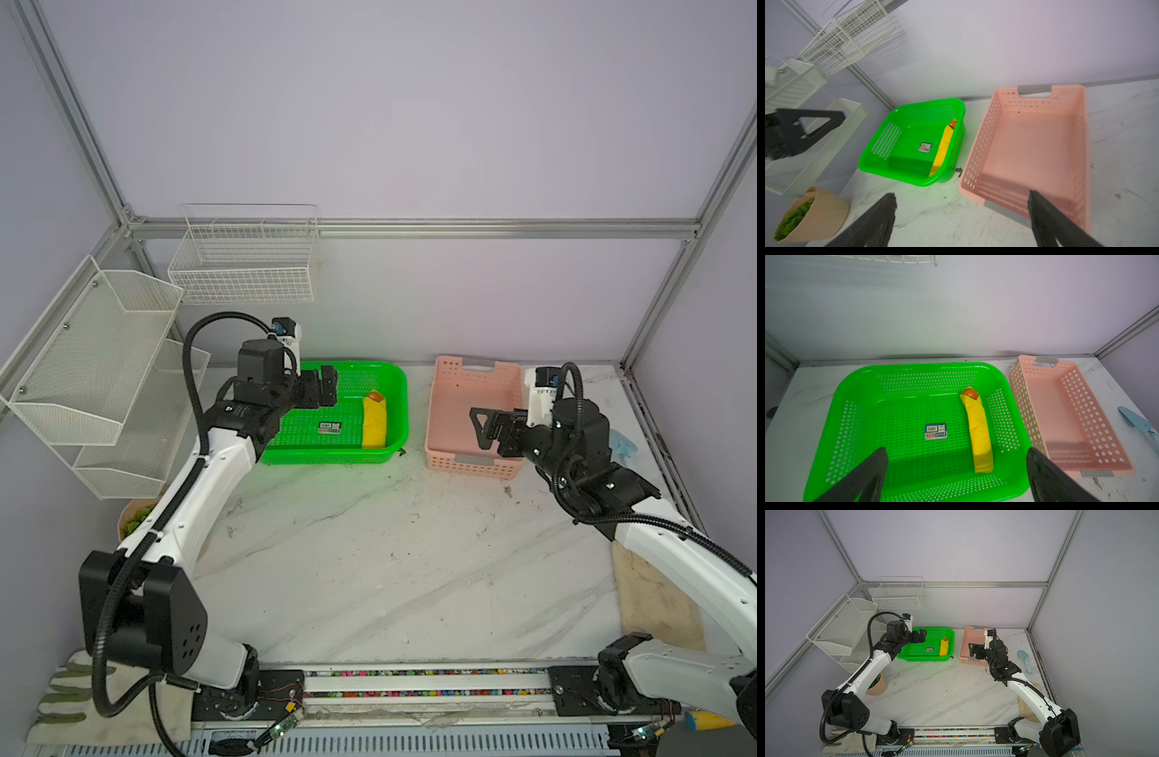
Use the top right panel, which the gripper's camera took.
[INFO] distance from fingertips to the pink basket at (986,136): 11.8 inches
